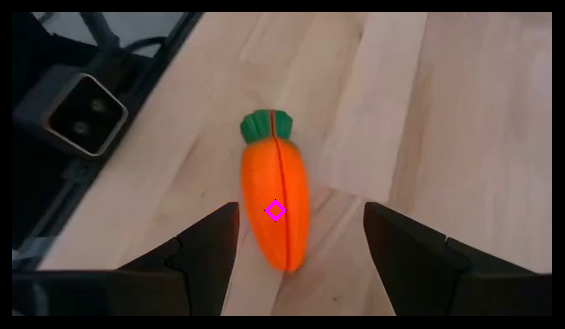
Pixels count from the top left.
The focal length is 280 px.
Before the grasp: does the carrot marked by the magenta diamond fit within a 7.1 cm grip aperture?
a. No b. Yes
b

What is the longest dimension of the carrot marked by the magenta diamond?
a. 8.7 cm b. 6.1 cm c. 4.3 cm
a

